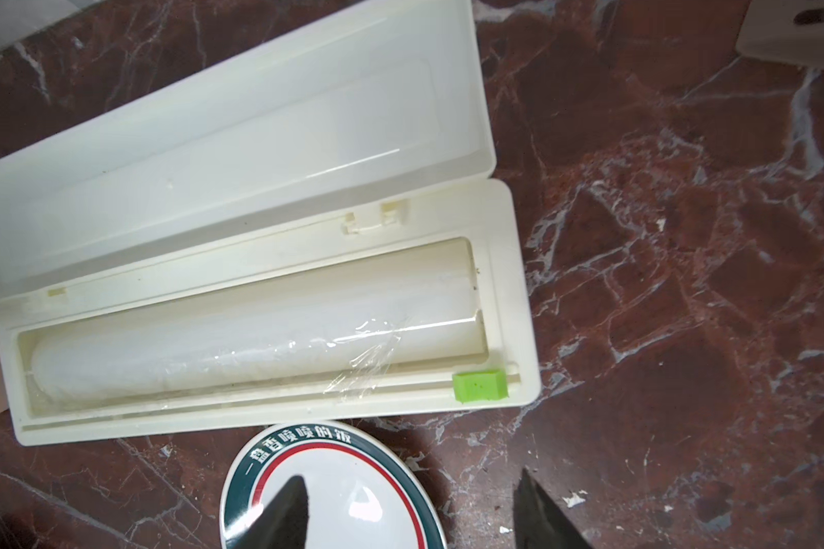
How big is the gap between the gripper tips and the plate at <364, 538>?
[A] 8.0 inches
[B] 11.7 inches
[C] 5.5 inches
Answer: A
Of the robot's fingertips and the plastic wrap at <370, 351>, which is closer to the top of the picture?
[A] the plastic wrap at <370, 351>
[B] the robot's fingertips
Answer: A
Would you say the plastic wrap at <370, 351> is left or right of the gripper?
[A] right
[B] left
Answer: B
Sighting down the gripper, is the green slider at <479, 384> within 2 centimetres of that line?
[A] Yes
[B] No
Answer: B
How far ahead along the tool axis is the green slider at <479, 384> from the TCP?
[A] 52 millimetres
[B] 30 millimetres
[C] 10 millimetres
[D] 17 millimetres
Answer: A
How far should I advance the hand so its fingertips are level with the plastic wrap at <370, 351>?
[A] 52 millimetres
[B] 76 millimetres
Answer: B
